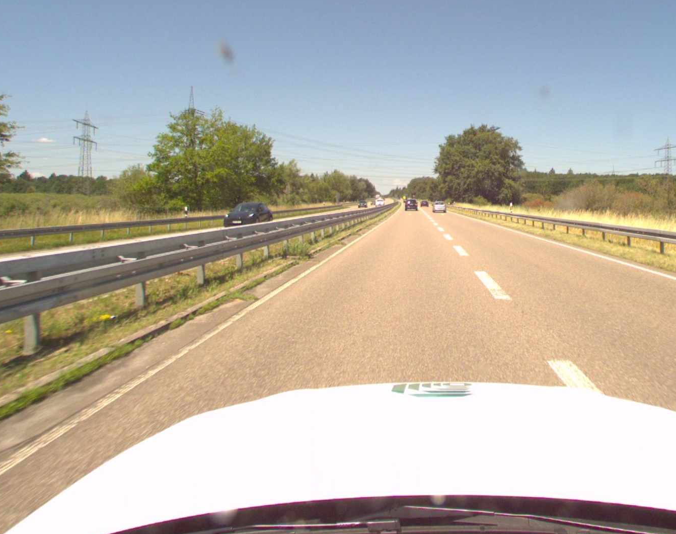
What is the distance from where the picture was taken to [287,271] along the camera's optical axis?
11.5 metres

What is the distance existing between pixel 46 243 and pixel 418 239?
48.8 ft

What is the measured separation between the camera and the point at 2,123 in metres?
27.1

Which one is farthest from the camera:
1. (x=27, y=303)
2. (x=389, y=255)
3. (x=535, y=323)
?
(x=389, y=255)

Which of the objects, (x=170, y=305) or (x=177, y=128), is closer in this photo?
(x=170, y=305)

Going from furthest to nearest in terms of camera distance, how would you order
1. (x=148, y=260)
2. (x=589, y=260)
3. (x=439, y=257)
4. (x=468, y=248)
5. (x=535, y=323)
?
(x=468, y=248) > (x=439, y=257) > (x=589, y=260) > (x=148, y=260) > (x=535, y=323)

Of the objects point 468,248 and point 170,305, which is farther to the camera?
point 468,248

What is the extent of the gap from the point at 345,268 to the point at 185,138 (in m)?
49.7

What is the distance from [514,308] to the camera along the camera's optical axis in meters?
6.75

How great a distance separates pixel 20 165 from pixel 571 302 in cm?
2623

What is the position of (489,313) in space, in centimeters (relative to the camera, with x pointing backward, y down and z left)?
(-641, 62, -203)

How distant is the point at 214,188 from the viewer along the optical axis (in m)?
66.8

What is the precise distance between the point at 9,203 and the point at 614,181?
83.0m

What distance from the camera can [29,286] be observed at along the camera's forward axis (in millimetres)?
6234

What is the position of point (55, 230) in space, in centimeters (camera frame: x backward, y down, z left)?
(-2140, -158, 1067)

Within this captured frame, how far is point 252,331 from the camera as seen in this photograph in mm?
6286

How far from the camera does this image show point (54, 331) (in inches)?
252

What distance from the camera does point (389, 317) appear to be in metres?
6.55

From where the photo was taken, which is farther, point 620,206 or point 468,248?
point 620,206

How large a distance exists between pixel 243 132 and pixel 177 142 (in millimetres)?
13071

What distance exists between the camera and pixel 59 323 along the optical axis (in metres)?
6.54

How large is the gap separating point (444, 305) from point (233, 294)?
3.46 m

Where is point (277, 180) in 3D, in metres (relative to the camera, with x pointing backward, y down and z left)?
(-71.57, -12.30, 8.04)
